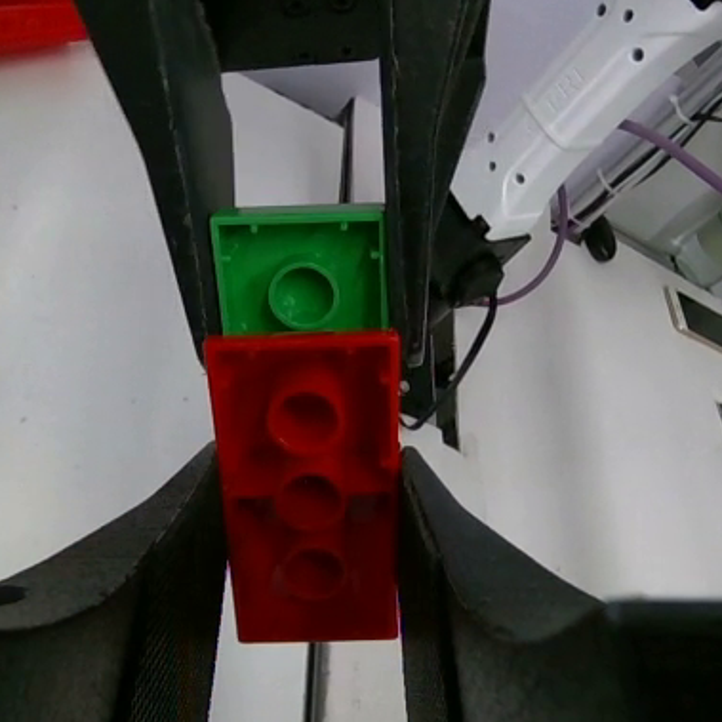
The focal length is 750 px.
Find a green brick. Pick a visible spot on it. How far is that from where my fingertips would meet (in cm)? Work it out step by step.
Where the fingertips would meet: pixel (312, 459), depth ~ 14.9 cm
Green brick: pixel (300, 269), depth ~ 13.5 cm
Forward = object depth - fingertip depth = 13.5 - 14.9 = -1.4 cm
Right of the fingertips ~ -0.2 cm
Down from the fingertips ~ -3.6 cm
Straight-line distance = sqrt(forward**2 + right**2 + down**2) = sqrt((-1.4)**2 + (-0.2)**2 + (-3.6)**2) = 3.9 cm
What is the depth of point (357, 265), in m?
0.14
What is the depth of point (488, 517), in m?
0.60
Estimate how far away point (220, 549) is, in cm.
12.7
